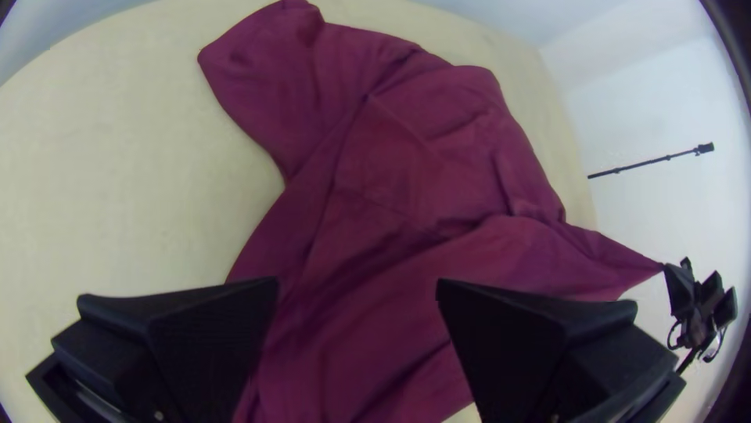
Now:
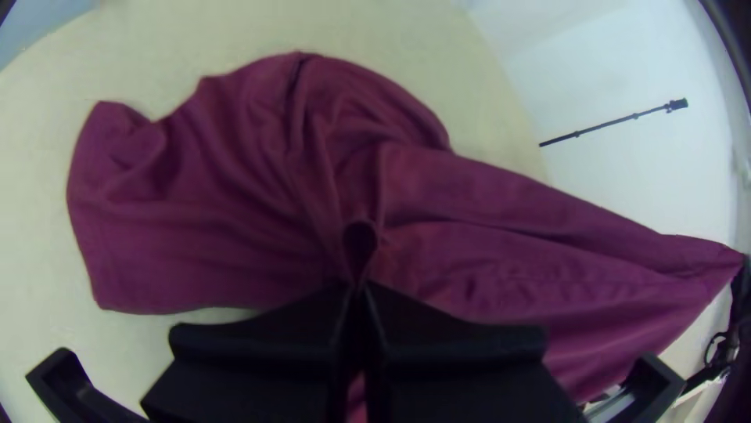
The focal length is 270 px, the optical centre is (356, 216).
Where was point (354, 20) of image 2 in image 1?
[480, 52]
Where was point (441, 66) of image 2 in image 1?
[528, 95]
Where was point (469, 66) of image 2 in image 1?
[544, 97]
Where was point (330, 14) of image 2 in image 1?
[467, 45]
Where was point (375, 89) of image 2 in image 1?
[498, 102]
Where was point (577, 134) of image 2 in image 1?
[617, 170]
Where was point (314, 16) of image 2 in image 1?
[459, 44]
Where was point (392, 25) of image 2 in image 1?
[499, 59]
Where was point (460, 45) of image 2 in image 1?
[538, 80]
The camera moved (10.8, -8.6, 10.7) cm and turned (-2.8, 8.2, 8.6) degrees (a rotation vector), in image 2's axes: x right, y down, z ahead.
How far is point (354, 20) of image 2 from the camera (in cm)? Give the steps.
In image 1: (480, 52)
Lens distortion: too large to triangulate
Estimated depth: about 24.4 cm
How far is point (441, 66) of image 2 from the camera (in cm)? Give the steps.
In image 1: (528, 95)
Lens distortion: too large to triangulate
Estimated depth: about 30.9 cm
